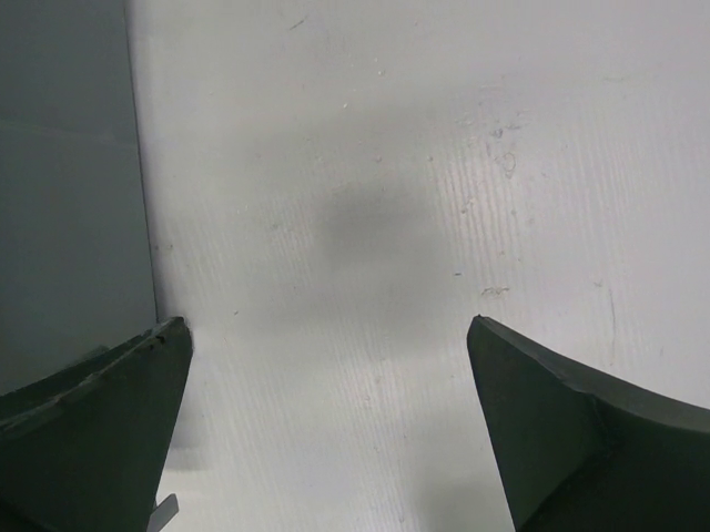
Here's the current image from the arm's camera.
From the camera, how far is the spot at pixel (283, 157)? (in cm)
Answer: About 29.0 cm.
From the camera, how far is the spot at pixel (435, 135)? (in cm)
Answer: About 28.4 cm.
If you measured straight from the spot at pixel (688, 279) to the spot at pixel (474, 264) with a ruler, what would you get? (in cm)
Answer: About 12.4 cm.
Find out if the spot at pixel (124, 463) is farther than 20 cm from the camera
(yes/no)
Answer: No.
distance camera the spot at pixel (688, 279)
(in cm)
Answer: About 28.5 cm.
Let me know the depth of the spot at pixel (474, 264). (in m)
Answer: About 0.292 m.
